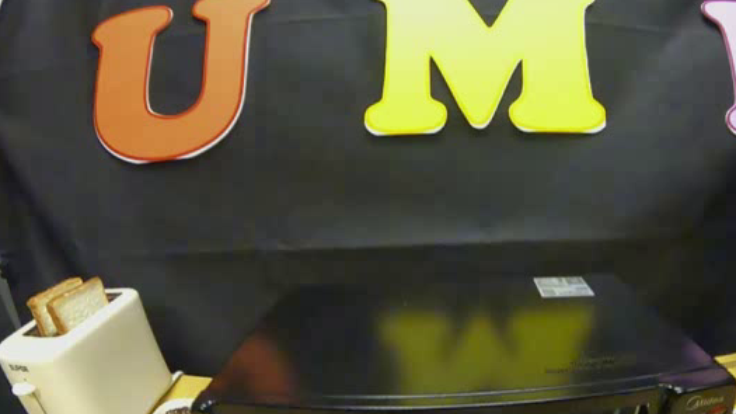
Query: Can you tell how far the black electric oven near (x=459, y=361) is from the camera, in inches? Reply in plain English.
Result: From the viewpoint of this photo, the black electric oven near (x=459, y=361) is 10 inches away.
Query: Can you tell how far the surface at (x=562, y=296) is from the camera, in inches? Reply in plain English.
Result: From the viewpoint of this photo, the surface at (x=562, y=296) is 13 inches away.
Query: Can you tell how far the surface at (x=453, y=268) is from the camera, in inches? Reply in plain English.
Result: From the viewpoint of this photo, the surface at (x=453, y=268) is 23 inches away.
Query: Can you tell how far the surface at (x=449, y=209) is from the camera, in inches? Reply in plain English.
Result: From the viewpoint of this photo, the surface at (x=449, y=209) is 24 inches away.
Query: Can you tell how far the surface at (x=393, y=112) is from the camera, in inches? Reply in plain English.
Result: From the viewpoint of this photo, the surface at (x=393, y=112) is 24 inches away.
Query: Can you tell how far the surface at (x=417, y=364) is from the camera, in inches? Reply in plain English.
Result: From the viewpoint of this photo, the surface at (x=417, y=364) is 10 inches away.
